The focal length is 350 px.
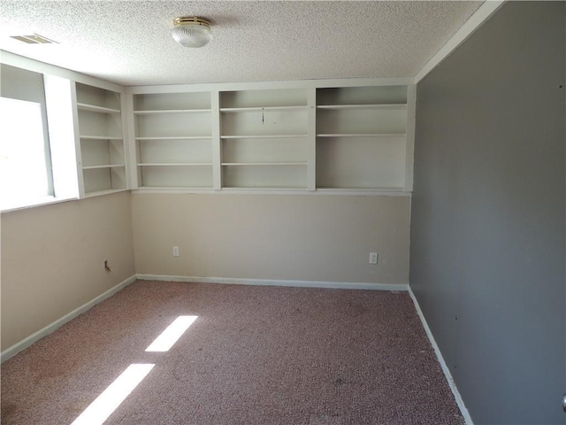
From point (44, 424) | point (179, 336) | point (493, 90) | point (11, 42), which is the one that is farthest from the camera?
point (179, 336)

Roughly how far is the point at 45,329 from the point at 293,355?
203cm

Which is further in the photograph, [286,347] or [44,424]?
[286,347]

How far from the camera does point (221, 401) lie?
6.89 ft

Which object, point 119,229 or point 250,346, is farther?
point 119,229

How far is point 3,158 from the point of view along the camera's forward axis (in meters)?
2.67

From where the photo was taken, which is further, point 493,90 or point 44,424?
point 44,424

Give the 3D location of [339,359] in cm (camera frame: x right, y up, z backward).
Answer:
(40, -105, -252)

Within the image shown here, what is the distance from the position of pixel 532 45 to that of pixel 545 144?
375 mm

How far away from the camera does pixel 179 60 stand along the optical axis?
2.75 m

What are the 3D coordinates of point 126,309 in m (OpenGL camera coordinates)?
(-1.50, -0.93, -3.39)

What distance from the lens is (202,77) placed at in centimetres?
341

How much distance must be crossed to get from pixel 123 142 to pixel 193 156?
0.76 metres

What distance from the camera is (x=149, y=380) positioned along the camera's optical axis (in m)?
2.31

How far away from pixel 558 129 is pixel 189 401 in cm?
222

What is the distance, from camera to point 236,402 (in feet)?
6.86

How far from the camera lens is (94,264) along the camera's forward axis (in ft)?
11.4

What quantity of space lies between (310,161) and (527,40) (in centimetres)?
247

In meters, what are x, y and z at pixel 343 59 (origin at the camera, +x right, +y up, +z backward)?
(0.48, 1.20, -2.76)

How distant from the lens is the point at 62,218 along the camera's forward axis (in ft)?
10.0

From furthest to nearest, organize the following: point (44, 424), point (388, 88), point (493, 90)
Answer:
1. point (388, 88)
2. point (44, 424)
3. point (493, 90)

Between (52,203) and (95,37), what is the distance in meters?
1.45

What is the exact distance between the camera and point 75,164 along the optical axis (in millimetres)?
3098
